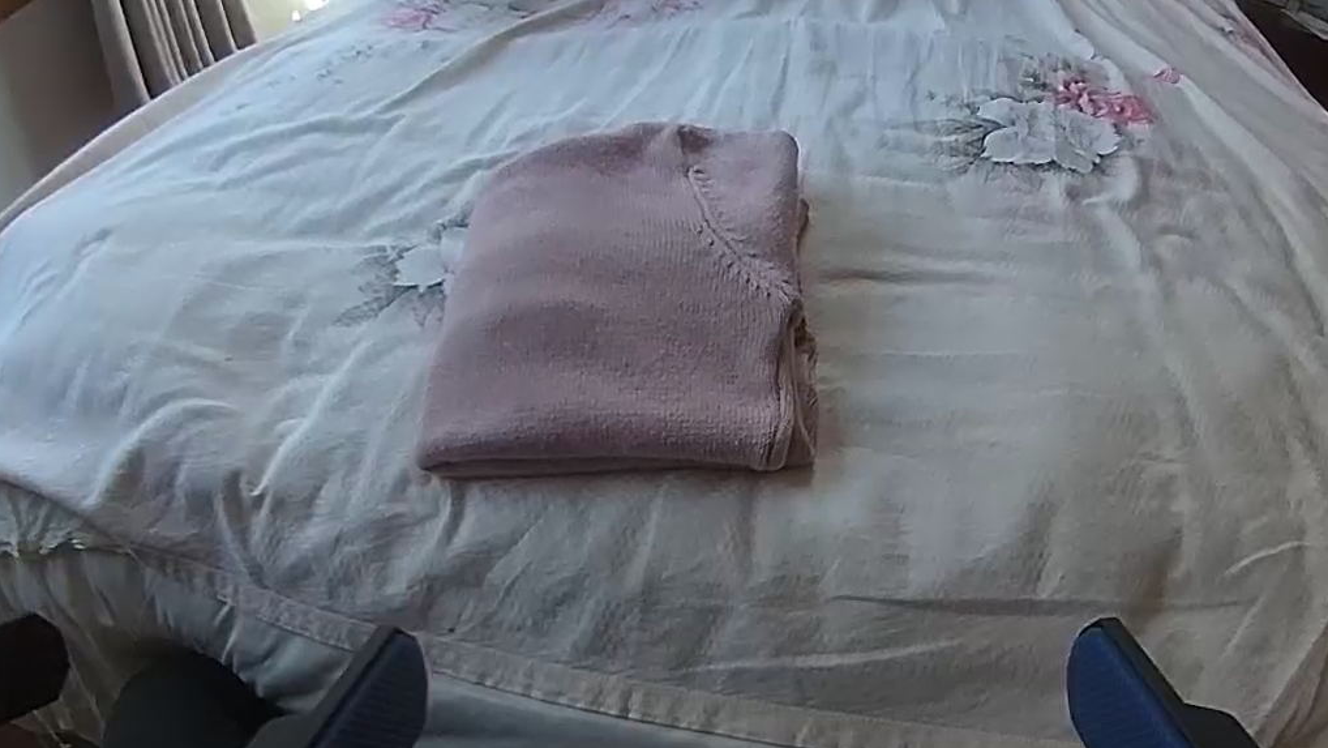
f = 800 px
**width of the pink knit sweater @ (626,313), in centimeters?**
20.7

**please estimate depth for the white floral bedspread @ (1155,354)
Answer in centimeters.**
47.4

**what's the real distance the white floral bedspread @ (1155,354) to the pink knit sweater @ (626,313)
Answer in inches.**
13.2

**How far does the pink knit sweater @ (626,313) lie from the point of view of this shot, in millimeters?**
442

